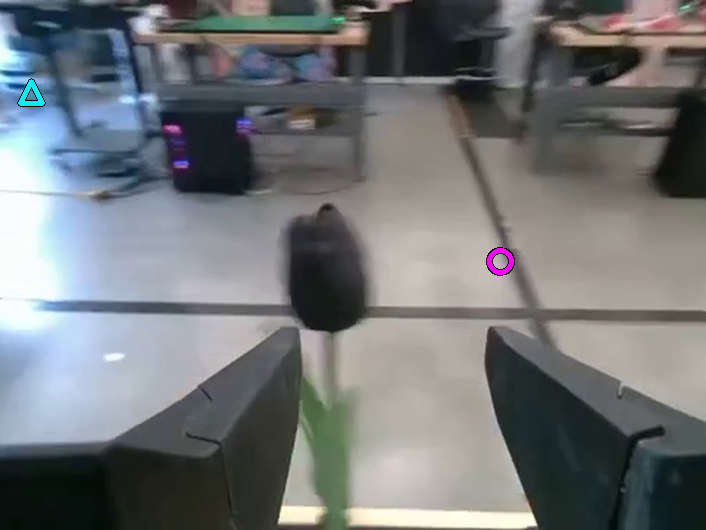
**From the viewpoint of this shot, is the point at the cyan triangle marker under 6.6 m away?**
yes

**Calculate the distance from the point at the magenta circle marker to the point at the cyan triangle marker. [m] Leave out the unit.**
4.70

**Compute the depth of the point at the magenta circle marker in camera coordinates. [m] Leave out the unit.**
2.29

